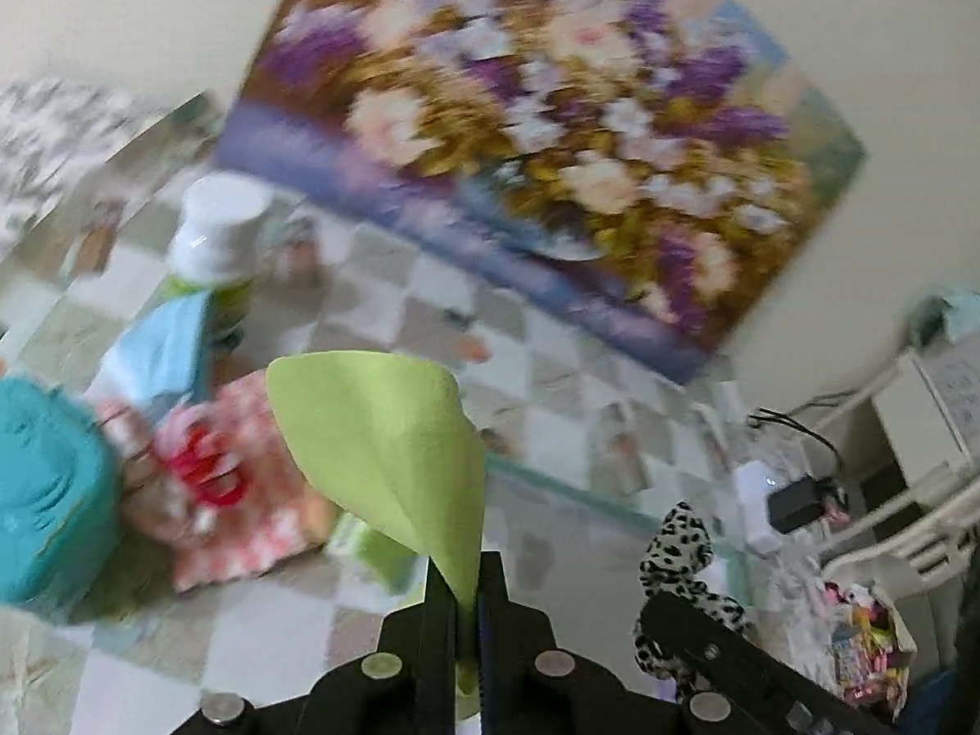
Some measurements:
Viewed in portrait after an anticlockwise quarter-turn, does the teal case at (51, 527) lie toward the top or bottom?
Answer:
Bottom
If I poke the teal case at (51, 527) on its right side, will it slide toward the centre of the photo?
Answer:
No
